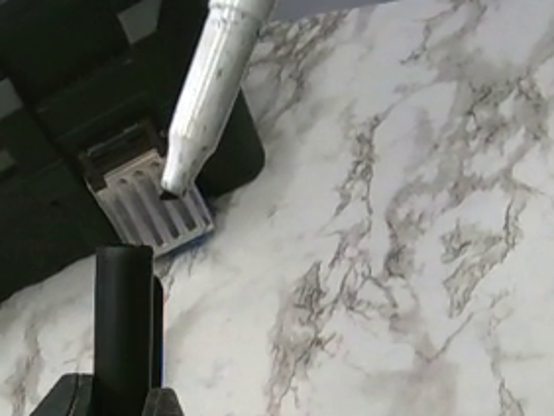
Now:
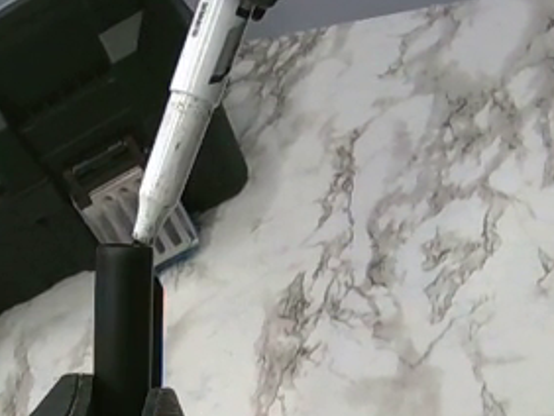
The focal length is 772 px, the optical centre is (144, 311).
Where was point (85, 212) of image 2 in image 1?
[99, 195]
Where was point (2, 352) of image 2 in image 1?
[13, 333]
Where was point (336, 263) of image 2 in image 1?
[354, 253]
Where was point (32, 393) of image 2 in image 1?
[41, 376]
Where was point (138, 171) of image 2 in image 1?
[154, 154]
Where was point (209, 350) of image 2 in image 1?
[222, 338]
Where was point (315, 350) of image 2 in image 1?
[330, 341]
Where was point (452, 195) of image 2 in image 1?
[474, 186]
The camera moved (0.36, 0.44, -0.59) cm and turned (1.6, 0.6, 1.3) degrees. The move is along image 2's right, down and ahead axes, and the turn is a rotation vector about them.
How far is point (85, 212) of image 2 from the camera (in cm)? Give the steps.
Same point in image 1: (99, 195)
Lens distortion: small
With the camera's turn undone = (99, 195) rotated by (-1.6, -0.6, -1.3) degrees = (89, 218)
Disparity in y = 218 − 212 = 6 px, too small to triangulate
Depth ≈ 54.5 cm
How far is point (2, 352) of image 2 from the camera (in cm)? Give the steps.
Same point in image 1: (13, 333)
Lens distortion: small
With the camera's turn undone = (13, 333) rotated by (-1.6, -0.6, -1.3) degrees = (5, 358)
Disparity in y = 358 − 352 = 6 px, too small to triangulate
Depth ≈ 60.3 cm
